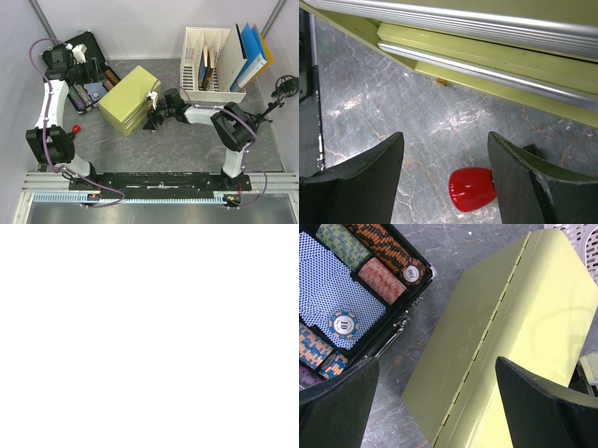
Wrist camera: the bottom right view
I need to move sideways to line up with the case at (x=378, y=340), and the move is 9.5 cm to the left.
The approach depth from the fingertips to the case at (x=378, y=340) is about 12.1 cm.
